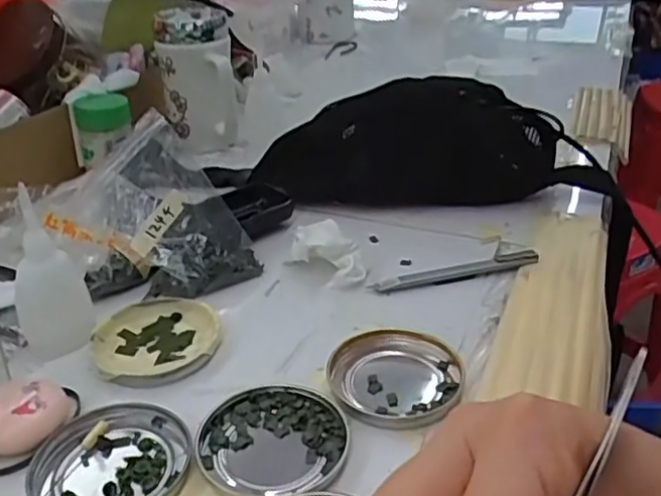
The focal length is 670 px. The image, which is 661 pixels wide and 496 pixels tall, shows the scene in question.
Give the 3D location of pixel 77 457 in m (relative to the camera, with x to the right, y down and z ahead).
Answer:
(-0.134, 0.111, 0.352)

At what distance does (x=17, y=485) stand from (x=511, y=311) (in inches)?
12.09

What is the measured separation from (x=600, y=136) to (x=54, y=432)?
25.55 inches

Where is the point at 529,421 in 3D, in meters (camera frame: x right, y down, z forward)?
(0.047, 0.041, 0.156)

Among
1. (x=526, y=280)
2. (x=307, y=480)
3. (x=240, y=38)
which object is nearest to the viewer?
(x=307, y=480)

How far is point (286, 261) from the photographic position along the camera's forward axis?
1.696 feet

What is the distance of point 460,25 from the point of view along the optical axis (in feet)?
4.14

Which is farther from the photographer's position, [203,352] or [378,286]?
[378,286]

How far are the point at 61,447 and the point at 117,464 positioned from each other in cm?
3.6

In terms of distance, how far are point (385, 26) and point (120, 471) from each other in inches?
45.32

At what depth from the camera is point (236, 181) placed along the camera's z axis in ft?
2.18

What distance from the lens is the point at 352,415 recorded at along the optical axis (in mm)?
370

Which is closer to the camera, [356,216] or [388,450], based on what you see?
[388,450]

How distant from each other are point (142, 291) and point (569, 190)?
379 millimetres

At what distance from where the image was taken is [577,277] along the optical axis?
0.50 metres

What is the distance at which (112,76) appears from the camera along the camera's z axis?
0.68 metres

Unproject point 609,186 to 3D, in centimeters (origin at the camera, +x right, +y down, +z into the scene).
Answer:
(25.1, -5.6, 60.0)

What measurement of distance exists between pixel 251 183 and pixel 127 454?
0.31 meters

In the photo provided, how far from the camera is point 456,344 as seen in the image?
43.2 cm

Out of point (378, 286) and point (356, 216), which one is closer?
point (378, 286)

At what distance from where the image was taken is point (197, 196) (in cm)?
64.5

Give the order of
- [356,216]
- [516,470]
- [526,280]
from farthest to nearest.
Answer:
1. [356,216]
2. [526,280]
3. [516,470]

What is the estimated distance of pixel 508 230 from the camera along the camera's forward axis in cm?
56.0
